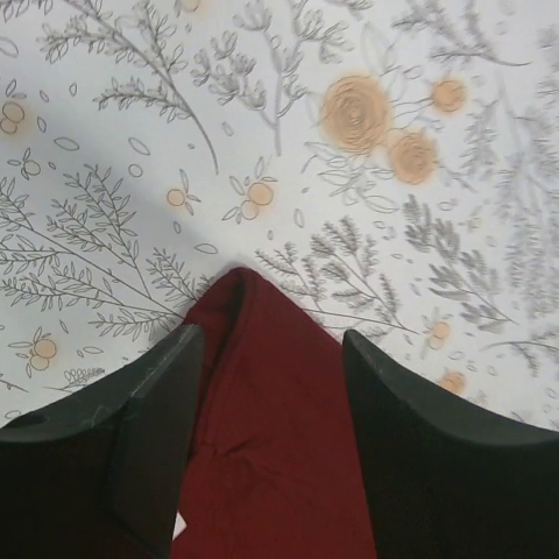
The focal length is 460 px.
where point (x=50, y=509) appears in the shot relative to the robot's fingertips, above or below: Below
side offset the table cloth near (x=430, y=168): Right 3.5 in
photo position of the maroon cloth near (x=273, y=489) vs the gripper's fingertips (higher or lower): Lower
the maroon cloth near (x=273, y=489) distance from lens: 10.5 in
